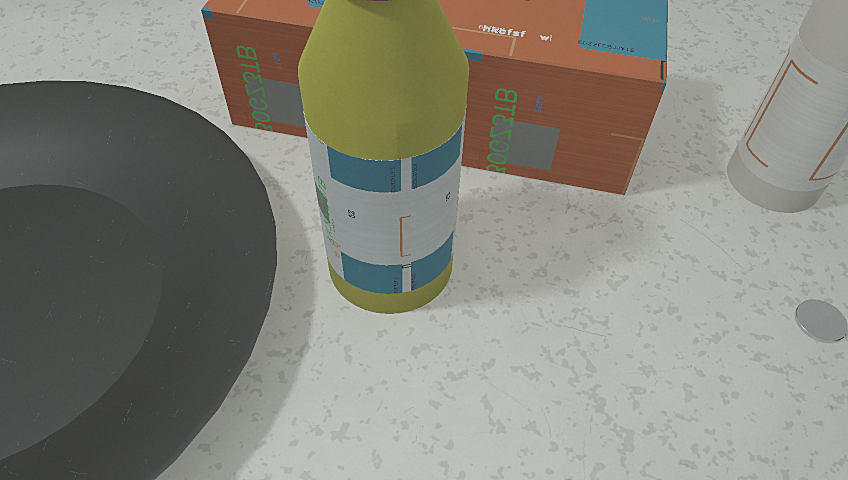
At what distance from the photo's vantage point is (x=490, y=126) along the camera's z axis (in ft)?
1.003

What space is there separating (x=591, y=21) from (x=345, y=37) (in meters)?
0.146

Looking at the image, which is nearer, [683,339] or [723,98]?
[683,339]

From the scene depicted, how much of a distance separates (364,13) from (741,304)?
0.201m

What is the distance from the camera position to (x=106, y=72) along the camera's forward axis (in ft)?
1.215

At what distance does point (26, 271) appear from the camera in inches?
11.11

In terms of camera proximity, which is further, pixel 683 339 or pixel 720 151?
pixel 720 151

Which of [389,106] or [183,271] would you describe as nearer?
[389,106]

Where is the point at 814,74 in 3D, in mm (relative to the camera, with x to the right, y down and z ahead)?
(154, -65, 265)

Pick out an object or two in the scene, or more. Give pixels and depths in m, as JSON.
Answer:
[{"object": "box", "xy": [524, 80], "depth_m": 0.282}]

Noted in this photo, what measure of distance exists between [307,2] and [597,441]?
0.715 ft

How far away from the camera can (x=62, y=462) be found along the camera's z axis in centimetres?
22.7

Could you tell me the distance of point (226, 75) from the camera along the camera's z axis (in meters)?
0.319

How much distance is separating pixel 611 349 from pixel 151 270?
19.3cm

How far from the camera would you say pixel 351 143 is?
20.4cm

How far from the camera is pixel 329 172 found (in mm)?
221

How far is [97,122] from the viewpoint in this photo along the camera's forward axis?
1.053ft

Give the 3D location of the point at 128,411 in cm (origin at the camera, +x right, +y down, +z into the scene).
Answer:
(-10.5, 6.1, 23.9)
